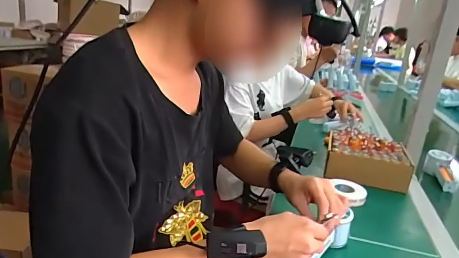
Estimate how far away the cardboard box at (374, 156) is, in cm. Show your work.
Opposite edges: (327, 150), (414, 168)
Actual size: about 22.5 cm
Apparent size = sqrt((414 - 327)^2 + (168 - 150)^2) = 89 px
Focal length: about 340 px
Distance from the camera = focal length * actual size / apparent size = 340 * 22.5 / 89 = 86.0 cm
